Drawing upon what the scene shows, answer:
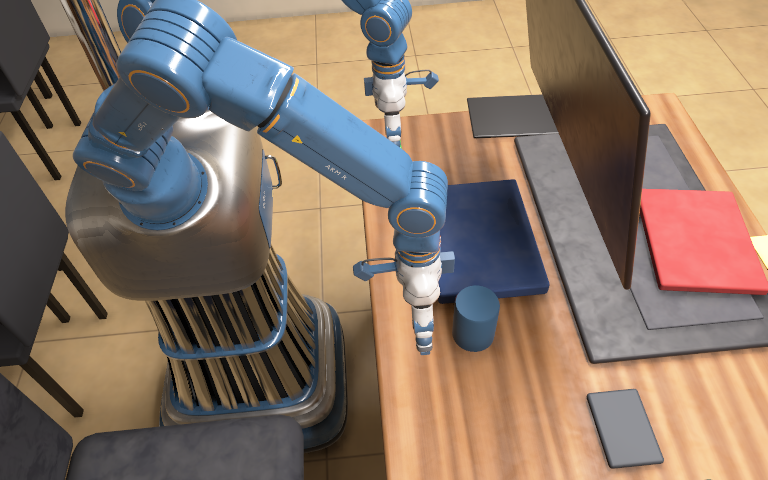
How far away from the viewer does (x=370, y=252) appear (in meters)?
1.283

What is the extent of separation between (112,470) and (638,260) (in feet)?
3.790

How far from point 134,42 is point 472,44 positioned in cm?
272.8

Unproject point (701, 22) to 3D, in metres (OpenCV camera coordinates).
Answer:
(1.653, -1.133, 3.132)

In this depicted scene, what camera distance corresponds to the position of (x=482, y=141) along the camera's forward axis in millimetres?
1493

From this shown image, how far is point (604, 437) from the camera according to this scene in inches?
39.10

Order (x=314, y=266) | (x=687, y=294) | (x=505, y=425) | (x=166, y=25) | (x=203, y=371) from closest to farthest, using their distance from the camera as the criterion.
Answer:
(x=166, y=25), (x=505, y=425), (x=687, y=294), (x=203, y=371), (x=314, y=266)

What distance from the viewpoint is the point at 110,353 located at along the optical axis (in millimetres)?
2014

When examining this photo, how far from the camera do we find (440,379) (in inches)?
42.81

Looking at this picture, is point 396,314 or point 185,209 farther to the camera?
point 396,314

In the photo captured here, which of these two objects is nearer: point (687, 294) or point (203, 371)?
point (687, 294)

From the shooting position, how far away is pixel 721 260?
117.3 centimetres

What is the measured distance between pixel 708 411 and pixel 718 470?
10.1 centimetres

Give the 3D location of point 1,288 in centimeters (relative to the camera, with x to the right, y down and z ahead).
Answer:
(-91.2, 11.6, 143.4)

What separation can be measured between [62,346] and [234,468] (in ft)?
3.713

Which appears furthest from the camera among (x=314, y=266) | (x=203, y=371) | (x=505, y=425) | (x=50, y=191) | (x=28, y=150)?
(x=28, y=150)

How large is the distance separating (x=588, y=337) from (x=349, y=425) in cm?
93.8

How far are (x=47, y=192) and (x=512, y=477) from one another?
231.8 centimetres

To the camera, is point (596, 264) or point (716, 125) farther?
point (716, 125)

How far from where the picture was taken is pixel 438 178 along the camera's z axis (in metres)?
0.718

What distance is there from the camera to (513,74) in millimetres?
2913

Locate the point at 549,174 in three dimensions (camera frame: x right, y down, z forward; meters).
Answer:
(0.381, -0.151, 1.384)

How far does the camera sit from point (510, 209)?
1.297 metres
